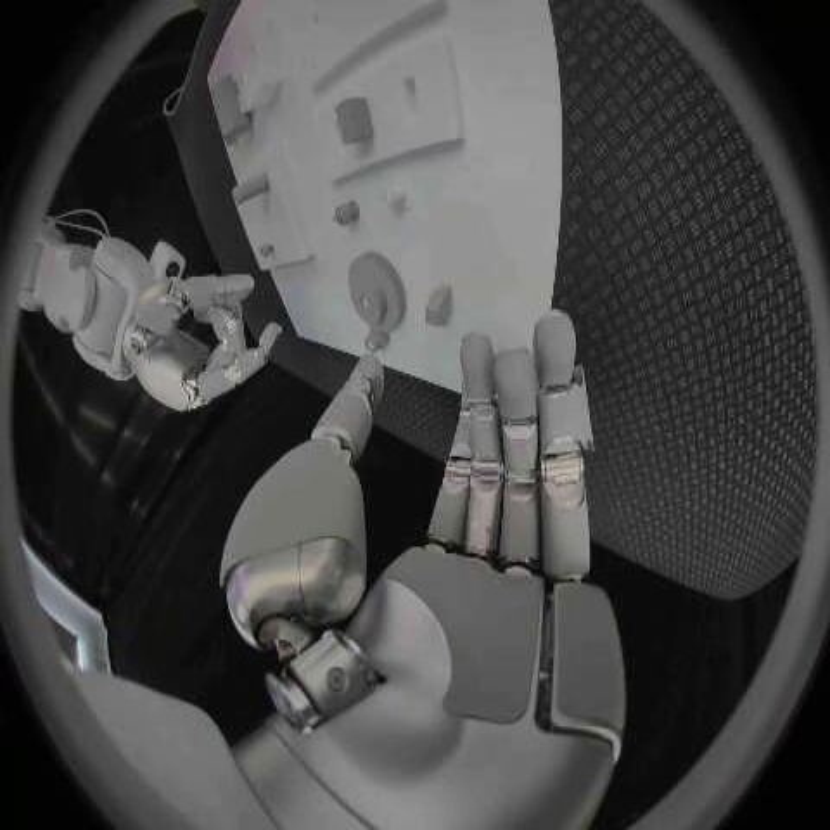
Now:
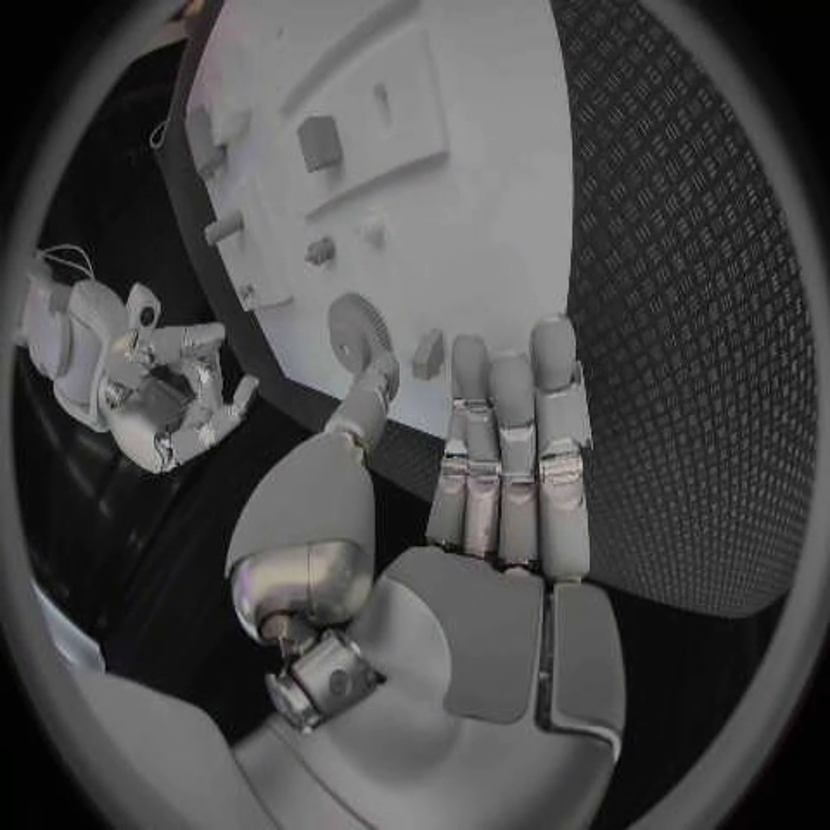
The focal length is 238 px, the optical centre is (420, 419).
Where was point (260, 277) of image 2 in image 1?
[282, 236]
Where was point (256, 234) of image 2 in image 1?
[282, 196]
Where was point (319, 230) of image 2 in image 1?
[345, 195]
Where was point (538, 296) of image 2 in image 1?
[533, 260]
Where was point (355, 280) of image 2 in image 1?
[377, 241]
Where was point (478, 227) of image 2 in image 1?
[485, 201]
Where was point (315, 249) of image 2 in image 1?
[342, 211]
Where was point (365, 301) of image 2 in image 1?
[385, 260]
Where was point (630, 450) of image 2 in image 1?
[613, 402]
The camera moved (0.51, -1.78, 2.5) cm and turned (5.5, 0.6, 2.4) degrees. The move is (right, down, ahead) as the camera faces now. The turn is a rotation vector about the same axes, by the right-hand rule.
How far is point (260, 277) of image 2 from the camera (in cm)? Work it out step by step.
Match in image 1: (282, 236)
Lens distortion: too large to triangulate
Depth by eye: about 20.1 cm
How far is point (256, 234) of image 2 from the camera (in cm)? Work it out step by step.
Match in image 1: (282, 196)
Lens distortion: too large to triangulate
Depth by eye: about 16.5 cm
